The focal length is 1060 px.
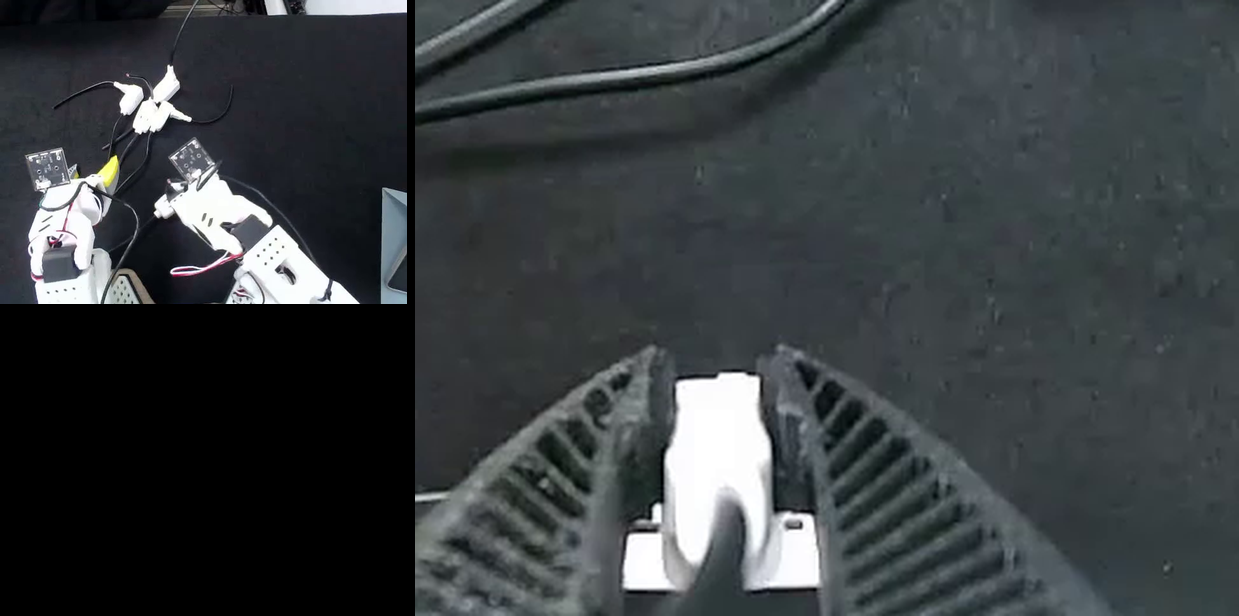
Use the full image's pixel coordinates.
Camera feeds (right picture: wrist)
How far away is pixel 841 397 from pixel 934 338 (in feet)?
0.239

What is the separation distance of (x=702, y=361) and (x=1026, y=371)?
58mm

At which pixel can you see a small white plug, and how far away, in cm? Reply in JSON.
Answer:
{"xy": [716, 453], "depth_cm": 12.0}

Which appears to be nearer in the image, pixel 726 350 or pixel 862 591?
pixel 862 591

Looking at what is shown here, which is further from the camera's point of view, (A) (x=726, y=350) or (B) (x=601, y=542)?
(A) (x=726, y=350)

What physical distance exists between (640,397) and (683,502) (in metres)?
0.013

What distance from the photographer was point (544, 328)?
0.194 meters

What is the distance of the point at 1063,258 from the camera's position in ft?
0.652

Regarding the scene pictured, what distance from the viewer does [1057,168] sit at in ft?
0.669

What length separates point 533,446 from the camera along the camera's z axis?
0.359 ft

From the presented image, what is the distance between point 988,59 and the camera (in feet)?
0.689

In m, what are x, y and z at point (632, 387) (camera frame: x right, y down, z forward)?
(-0.022, 0.009, 0.123)

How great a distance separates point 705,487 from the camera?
11.8cm

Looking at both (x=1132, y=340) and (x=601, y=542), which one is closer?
(x=601, y=542)

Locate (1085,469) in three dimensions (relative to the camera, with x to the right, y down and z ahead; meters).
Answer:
(0.044, 0.028, 0.188)

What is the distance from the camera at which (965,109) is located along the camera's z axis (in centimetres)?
20.7

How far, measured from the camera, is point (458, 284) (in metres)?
0.196

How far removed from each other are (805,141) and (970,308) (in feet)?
0.148
